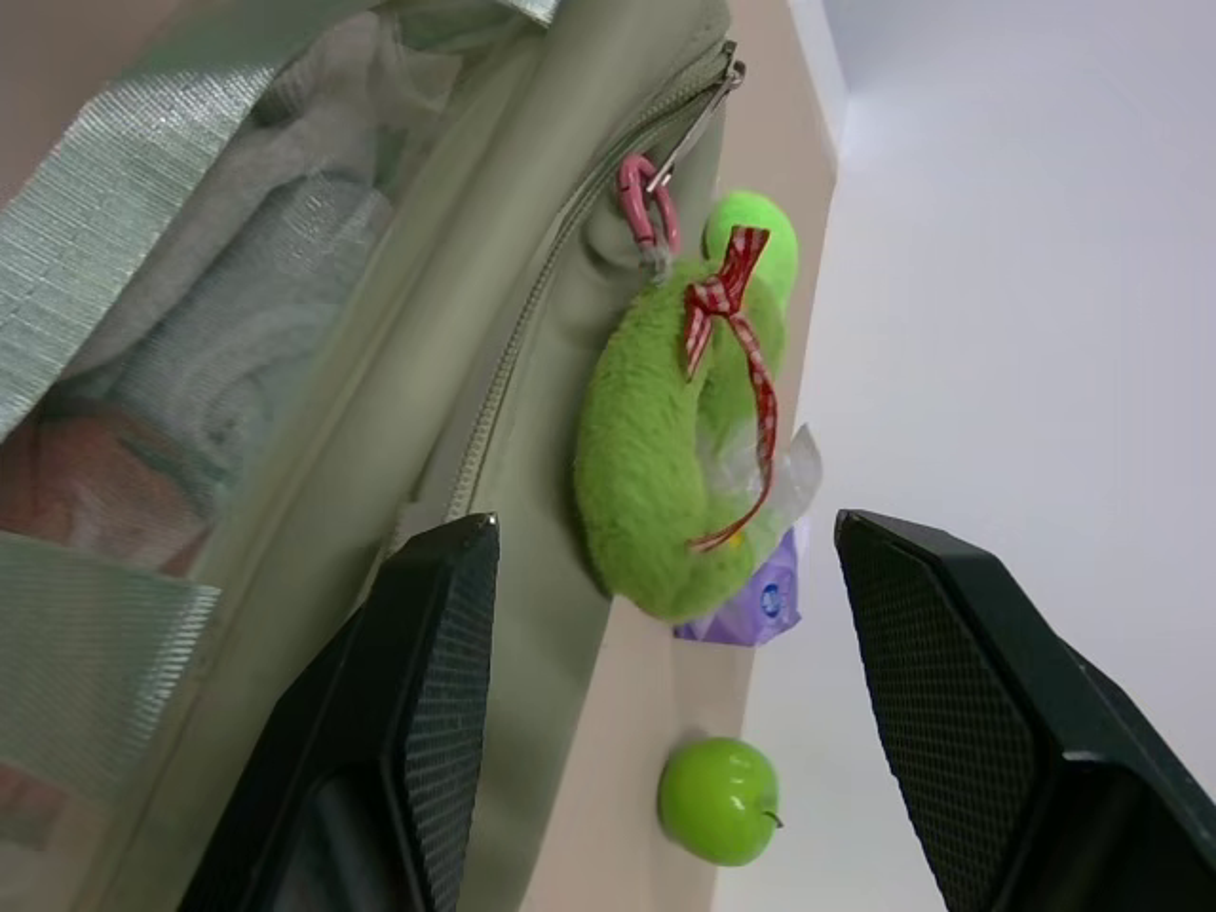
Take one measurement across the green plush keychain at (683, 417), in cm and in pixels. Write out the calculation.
Physical size ≈ 6.7 cm
Edge pixels: (673, 622), (691, 259)
Size in the image = √((691 - 673)² + (622 - 259)²) = 363 px
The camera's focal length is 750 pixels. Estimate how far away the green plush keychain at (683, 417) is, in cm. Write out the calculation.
Distance = focal length · physical size / size in the image = 750 · 6.7 / 363 = 13.8 cm
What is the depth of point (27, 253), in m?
0.130
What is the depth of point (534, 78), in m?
0.125
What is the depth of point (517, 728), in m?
0.112
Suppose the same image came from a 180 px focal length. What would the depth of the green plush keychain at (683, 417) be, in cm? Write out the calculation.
Distance = focal length · physical size / size in the image = 180 · 6.7 / 363 = 3.3 cm
